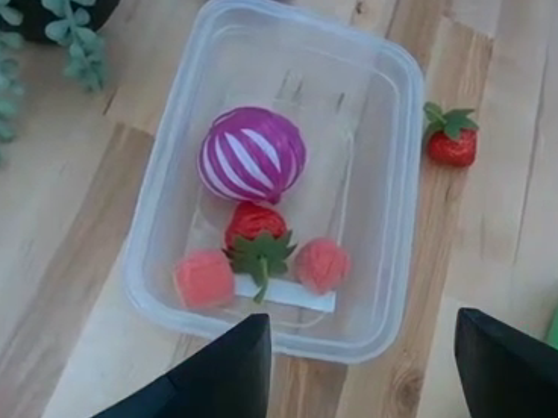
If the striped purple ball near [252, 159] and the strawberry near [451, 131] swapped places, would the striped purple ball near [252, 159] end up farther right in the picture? Yes
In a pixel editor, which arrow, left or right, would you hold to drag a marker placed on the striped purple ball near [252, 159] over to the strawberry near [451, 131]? Right
